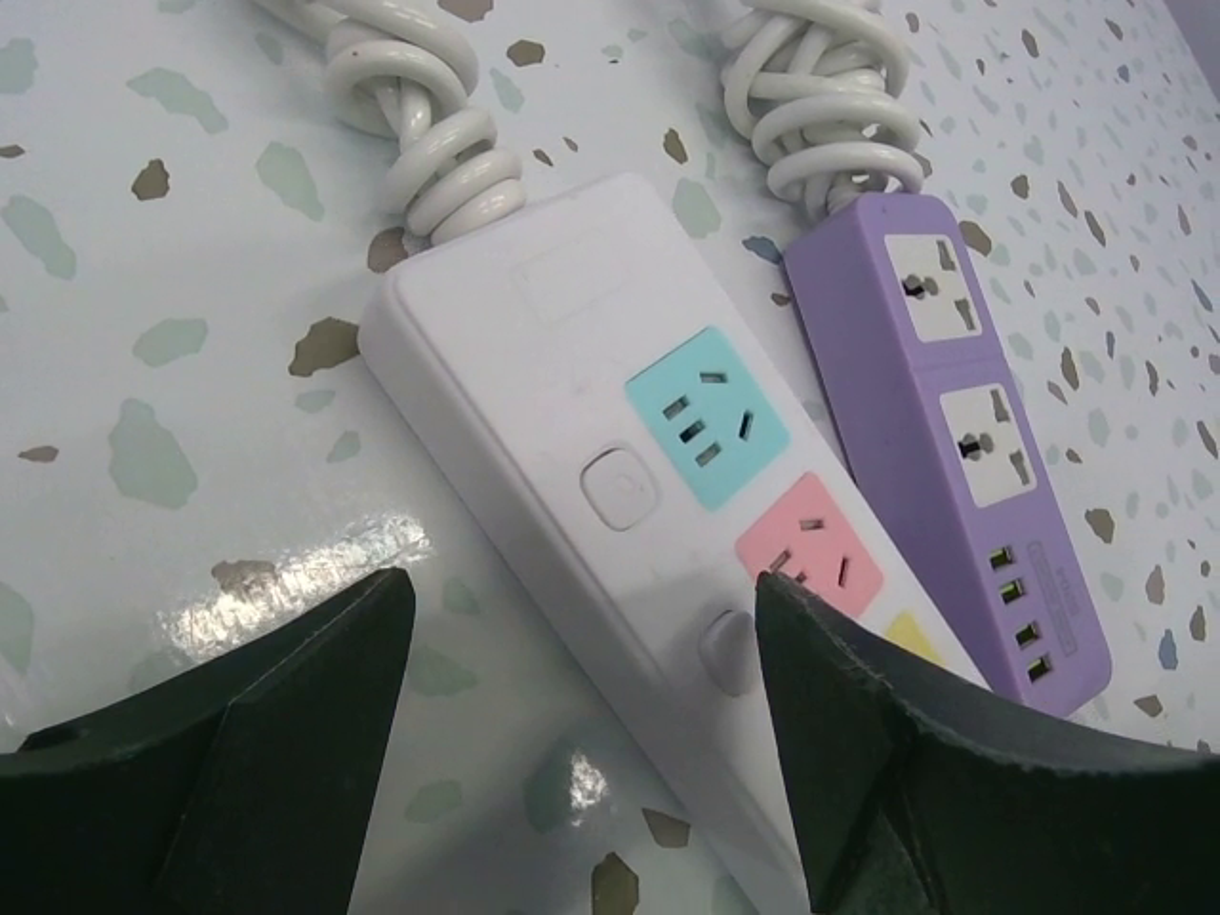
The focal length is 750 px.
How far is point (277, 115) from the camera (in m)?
0.170
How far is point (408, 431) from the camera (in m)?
0.164
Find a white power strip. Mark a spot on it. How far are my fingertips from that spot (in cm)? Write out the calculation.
Where the fingertips would meet: at (581, 586), depth: about 14.8 cm
White power strip: at (591, 391), depth: about 15.3 cm
Ahead = object depth - fingertip depth = 15.3 - 14.8 = 0.5 cm
Right of the fingertips: about 0.2 cm
Down from the fingertips: about -3.9 cm
Straight-line distance = sqrt(ahead^2 + right^2 + down^2) = sqrt(0.5^2 + 0.2^2 + (-3.9)^2) = 3.9 cm
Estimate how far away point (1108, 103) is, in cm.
42.9
